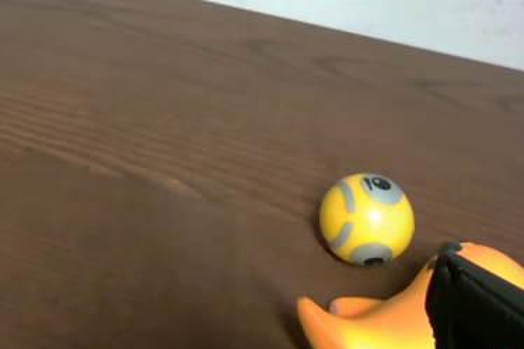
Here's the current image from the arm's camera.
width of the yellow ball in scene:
5.6 centimeters
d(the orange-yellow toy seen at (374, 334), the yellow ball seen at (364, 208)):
8.5 centimeters
